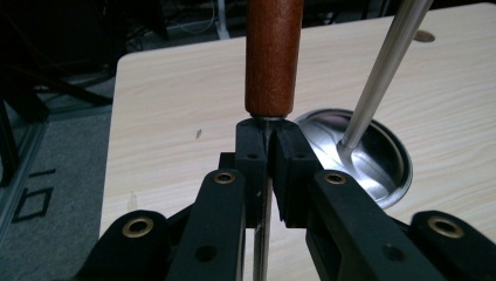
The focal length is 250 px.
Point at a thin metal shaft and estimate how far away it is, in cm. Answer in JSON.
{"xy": [358, 121], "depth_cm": 26.1}
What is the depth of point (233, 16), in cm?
202.8
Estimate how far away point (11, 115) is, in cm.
125.4
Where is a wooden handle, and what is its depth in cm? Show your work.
Pixel: (274, 14)
Edge pixels: (247, 57), (296, 59)
Apparent size = sqrt((296 - 247)^2 + (59 - 57)^2) = 49 px
Physical size: about 1.8 cm
Distance from the camera = focal length * physical size / apparent size = 250 * 1.8 / 49 = 9.2 cm
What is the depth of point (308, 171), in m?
0.08
